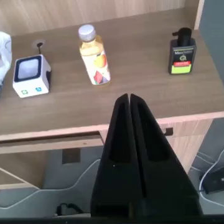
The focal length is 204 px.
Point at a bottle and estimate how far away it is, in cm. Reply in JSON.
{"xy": [93, 55], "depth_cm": 51.6}
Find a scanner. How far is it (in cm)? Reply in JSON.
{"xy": [30, 76], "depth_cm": 60.6}
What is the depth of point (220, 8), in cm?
189.4
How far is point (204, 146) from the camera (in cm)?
121.5
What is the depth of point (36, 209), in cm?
109.5
